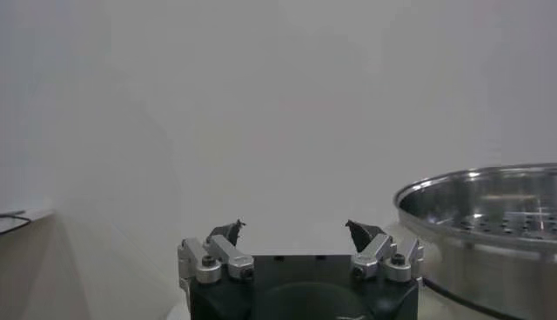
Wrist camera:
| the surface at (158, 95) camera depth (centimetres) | 60.3 |
